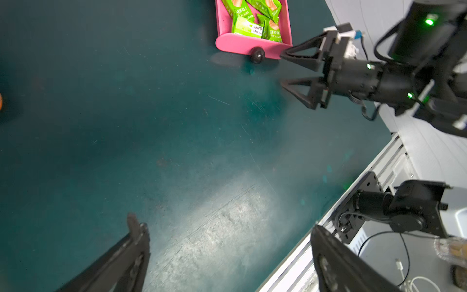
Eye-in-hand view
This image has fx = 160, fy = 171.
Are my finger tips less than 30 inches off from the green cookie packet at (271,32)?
Yes.
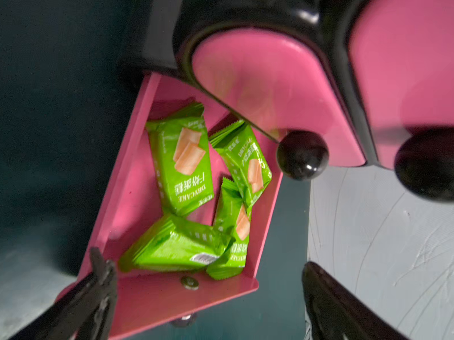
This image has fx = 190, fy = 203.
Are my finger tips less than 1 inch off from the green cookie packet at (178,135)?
No.
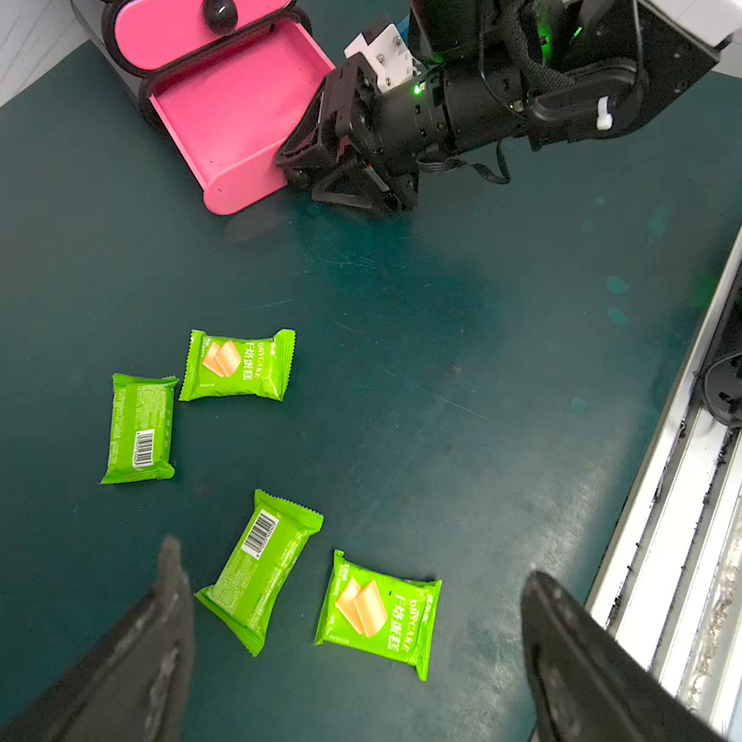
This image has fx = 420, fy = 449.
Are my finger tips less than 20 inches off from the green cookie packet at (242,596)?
Yes.
